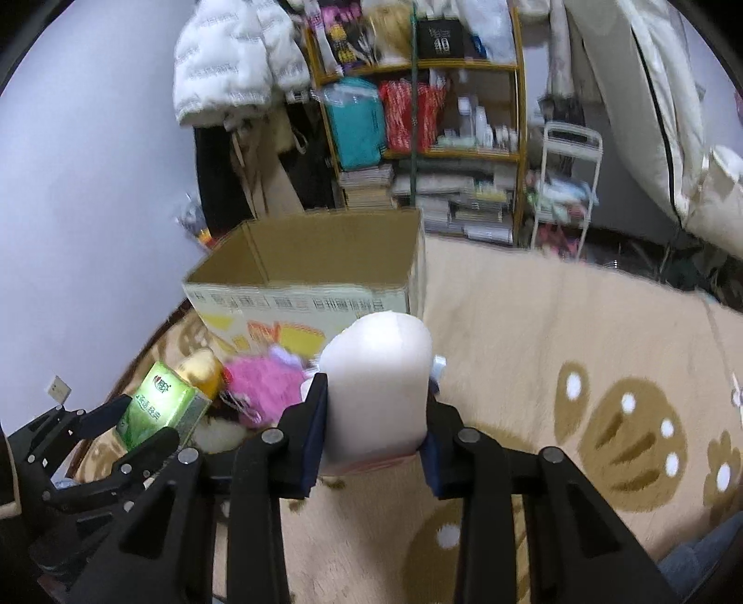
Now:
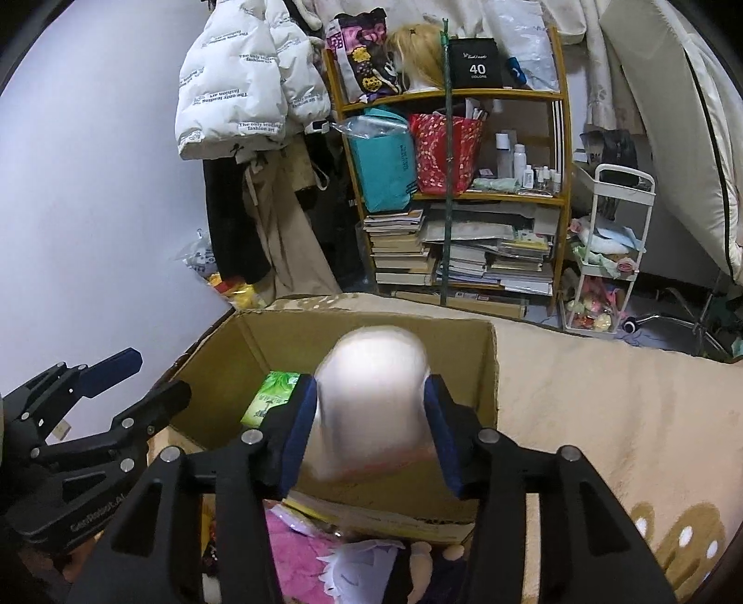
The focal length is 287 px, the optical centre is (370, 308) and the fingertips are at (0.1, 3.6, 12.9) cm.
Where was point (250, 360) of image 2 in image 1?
[251, 266]
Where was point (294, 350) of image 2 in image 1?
[289, 253]
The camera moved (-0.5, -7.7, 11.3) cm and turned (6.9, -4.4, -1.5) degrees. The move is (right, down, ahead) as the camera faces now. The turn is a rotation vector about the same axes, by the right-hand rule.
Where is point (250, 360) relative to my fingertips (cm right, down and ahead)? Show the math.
Match in image 1: (251, 266)
Lens distortion: too large to triangulate
Depth by eye ≈ 29.1 cm
Right of the camera ≈ -13.1 cm
Down from the camera ≈ 5.7 cm
Offset = (right, down, depth) - fingertips = (-13.1, 5.7, 29.1) - (0.1, 3.6, 12.9) = (-13.2, 2.1, 16.2) cm
Between the fingers? no
